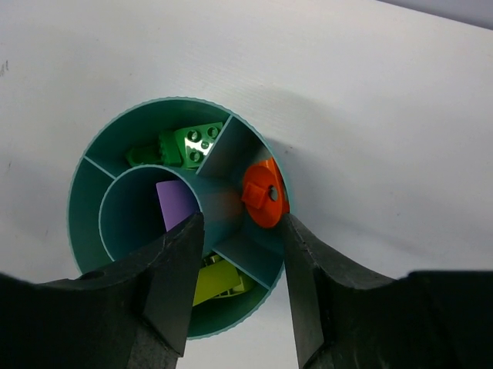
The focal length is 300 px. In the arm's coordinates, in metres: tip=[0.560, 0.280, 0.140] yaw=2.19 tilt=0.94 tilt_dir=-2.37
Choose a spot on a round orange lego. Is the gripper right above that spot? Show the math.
Round orange lego: at (263, 194)
Where the gripper would land: (267, 213)
Error right in the image ≈ -0.003 m
Error up in the image ≈ 0.013 m
Image right, in the arm's axes = (cos(yaw), sin(yaw)) = (cos(2.19), sin(2.19)) = (-0.580, 0.814)
Image up, in the arm's axes = (-sin(yaw), cos(yaw)) = (-0.814, -0.580)
Move = error right × image right + error up × image up = -0.003 × (-0.580, 0.814) + 0.013 × (-0.814, -0.580) = (-0.009, -0.010) m
New position = tip + move = (0.560, 0.280) + (-0.009, -0.010) = (0.551, 0.270) m
Length of the move = √((-0.009)² + (-0.010)²) = 0.013 m
Lined up (within 0.02 m)? 0.013 < 0.02, so yes
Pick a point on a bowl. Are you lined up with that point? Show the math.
Bowl: at (78, 208)
Where the gripper would land: (267, 213)
Error right in the image ≈ -0.120 m
Error up in the image ≈ 0.003 m
Image right, in the arm's axes = (cos(yaw), sin(yaw)) = (cos(2.19), sin(2.19)) = (-0.580, 0.814)
Image up, in the arm's axes = (-sin(yaw), cos(yaw)) = (-0.814, -0.580)
Move = error right × image right + error up × image up = -0.120 × (-0.580, 0.814) + 0.003 × (-0.814, -0.580) = (0.067, -0.099) m
New position = tip + move = (0.560, 0.280) + (0.067, -0.099) = (0.627, 0.181) m
Length of the move = √(0.067² + (-0.099)²) = 0.120 m
Lined up (within 0.02 m)? 0.120 ≥ 0.02, so no
